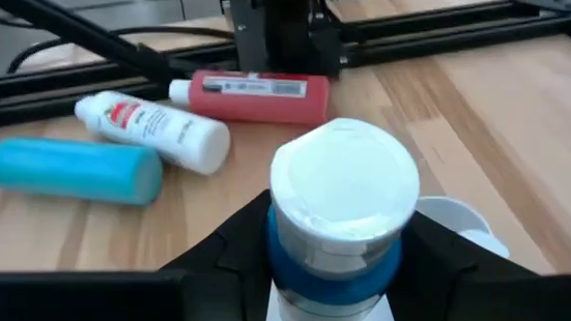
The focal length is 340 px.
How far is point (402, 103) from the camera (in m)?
0.368
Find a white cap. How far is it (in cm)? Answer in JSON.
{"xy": [343, 183], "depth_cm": 6.7}
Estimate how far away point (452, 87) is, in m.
0.381
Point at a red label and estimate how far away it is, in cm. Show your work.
Pixel: (123, 114)
Edges: (113, 123), (127, 100)
Size in pixels = √((127 − 113)² + (123 − 100)²) = 27 px
Actual size ≈ 2.5 cm
Depth = focal length × actual size / size in pixels = 340 × 2.5 / 27 = 31.5 cm
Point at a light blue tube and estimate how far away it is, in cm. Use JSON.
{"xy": [70, 167], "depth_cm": 27.8}
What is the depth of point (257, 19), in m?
0.452
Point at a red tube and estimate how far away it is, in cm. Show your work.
Pixel: (257, 96)
Edges: (188, 93), (328, 101)
Size in pixels = √((328 − 188)² + (101 − 93)²) = 140 px
Actual size ≈ 13.9 cm
Depth = focal length × actual size / size in pixels = 340 × 13.9 / 140 = 33.8 cm
